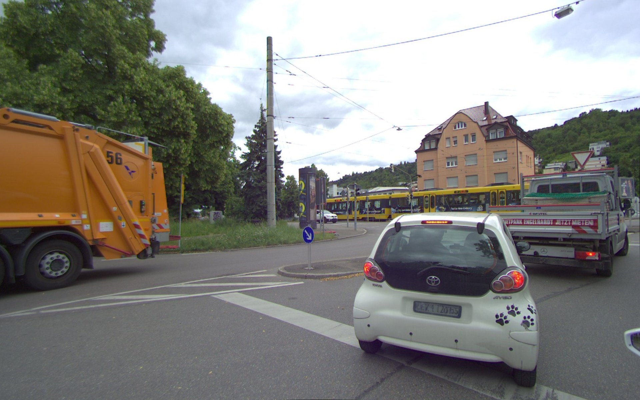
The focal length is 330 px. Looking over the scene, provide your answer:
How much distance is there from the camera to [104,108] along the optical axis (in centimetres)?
1493

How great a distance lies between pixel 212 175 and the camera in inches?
767

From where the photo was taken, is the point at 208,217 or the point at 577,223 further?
the point at 208,217

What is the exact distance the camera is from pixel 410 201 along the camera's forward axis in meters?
37.3

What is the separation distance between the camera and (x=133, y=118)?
14.5 metres

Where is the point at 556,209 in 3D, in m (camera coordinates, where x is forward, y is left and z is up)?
(8.26, -5.89, -0.17)

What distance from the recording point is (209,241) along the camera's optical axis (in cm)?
1564

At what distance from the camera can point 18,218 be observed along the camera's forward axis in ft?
20.2

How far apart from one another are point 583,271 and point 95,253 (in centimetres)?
1085

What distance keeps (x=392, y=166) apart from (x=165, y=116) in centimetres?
2492

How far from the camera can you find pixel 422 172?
56861 mm

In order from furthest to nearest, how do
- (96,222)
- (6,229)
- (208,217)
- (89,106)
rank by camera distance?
(208,217), (89,106), (96,222), (6,229)

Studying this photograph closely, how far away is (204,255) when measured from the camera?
38.8 ft

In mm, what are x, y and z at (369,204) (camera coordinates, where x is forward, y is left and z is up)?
(44182, -6350, -285)

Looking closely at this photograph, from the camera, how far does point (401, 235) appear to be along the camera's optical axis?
146 inches

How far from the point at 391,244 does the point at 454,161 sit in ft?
192

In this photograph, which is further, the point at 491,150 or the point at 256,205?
the point at 491,150

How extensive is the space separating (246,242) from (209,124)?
23.4ft

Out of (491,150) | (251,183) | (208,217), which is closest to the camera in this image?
(208,217)

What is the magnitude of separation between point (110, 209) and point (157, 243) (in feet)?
4.68

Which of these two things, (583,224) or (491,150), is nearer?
(583,224)

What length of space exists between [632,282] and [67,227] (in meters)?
11.3

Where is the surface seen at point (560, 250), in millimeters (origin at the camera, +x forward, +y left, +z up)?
(6826, -4960, -970)
